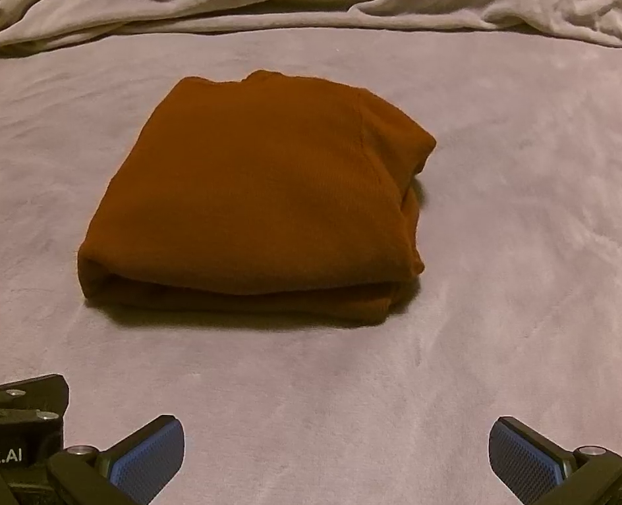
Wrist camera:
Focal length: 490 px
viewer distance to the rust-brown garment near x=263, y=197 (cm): 30.9
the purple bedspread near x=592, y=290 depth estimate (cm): 31.5
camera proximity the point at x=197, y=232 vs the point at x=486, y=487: point at x=486, y=487
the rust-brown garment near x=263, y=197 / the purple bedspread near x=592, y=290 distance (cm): 24.1
